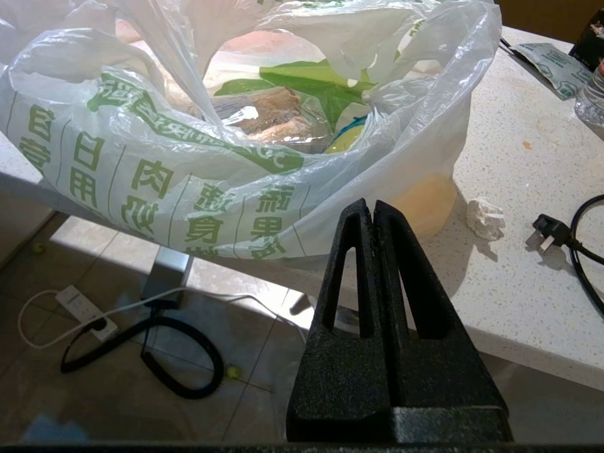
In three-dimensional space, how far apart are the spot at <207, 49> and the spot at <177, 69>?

Approx. 5.2 centimeters.

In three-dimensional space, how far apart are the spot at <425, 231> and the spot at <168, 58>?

Approx. 28.6 centimeters.

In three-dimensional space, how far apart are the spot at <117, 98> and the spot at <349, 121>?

Approx. 24.0 centimeters.

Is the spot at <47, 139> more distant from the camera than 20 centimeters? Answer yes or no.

Yes.

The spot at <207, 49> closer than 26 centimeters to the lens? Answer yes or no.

No.

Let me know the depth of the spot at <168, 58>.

Approx. 37.3 centimeters.

